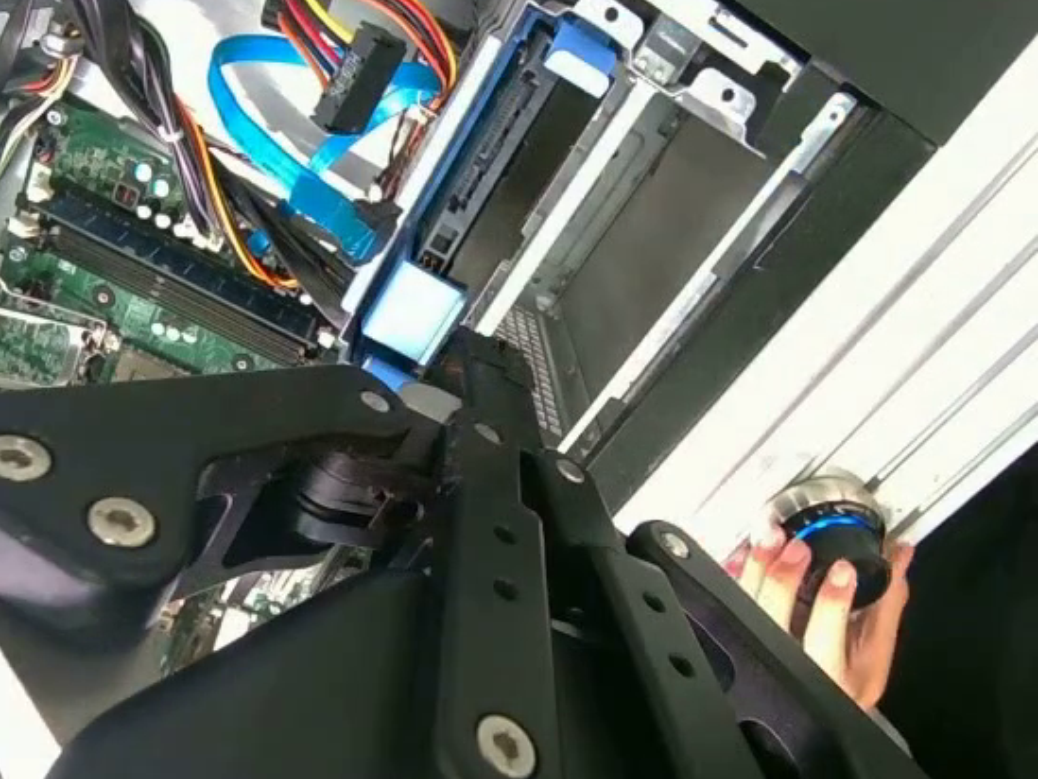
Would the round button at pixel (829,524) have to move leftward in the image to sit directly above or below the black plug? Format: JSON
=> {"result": "yes"}
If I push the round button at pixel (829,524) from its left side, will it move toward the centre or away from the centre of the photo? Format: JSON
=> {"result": "away from the centre"}
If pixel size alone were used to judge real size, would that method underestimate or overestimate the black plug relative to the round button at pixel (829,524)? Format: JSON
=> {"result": "overestimate"}
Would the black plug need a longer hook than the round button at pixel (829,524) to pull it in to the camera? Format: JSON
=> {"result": "no"}
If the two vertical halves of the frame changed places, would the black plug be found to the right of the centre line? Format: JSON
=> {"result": "yes"}
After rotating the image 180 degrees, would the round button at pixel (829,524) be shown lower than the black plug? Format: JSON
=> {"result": "no"}
